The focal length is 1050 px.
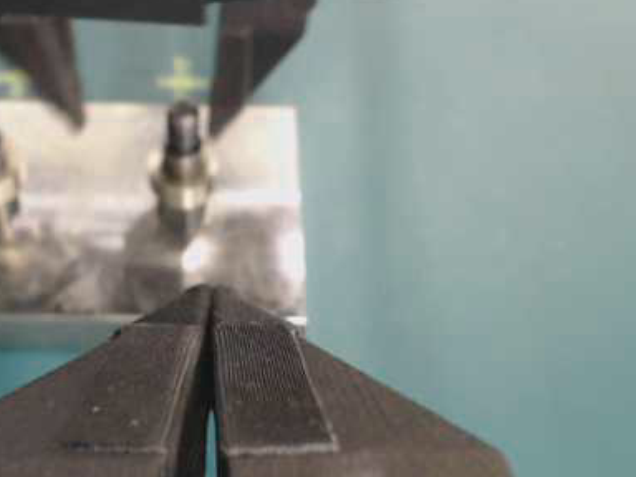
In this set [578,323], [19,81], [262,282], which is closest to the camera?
[262,282]

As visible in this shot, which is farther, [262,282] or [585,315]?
[585,315]

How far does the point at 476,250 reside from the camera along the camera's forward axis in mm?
407

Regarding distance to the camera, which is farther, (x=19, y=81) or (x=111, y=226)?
(x=19, y=81)

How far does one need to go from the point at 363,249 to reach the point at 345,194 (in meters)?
0.026

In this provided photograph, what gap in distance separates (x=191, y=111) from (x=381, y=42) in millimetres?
154

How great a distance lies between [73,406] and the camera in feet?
0.318

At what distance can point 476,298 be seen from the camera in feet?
1.293

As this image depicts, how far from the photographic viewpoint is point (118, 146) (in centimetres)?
38.8

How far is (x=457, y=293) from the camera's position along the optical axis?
15.53 inches

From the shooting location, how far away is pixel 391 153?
1.413 ft

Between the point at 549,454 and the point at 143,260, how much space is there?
0.153 metres

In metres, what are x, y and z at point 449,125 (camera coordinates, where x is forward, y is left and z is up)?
(0.442, -0.054, 0.047)

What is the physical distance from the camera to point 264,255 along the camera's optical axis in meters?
0.367

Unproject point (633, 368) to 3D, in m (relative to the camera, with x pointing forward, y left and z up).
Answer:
(0.384, -0.112, -0.046)

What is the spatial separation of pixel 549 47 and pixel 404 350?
171 millimetres

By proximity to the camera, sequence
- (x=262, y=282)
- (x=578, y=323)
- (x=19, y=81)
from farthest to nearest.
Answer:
(x=19, y=81)
(x=578, y=323)
(x=262, y=282)

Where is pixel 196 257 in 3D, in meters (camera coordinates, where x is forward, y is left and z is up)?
(0.364, 0.042, -0.007)

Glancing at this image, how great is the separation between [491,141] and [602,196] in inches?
1.92

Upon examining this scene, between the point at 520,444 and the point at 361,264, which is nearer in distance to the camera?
the point at 520,444

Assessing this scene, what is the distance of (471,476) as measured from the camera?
3.24 inches

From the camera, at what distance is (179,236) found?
1.208ft

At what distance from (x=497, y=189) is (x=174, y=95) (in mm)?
136
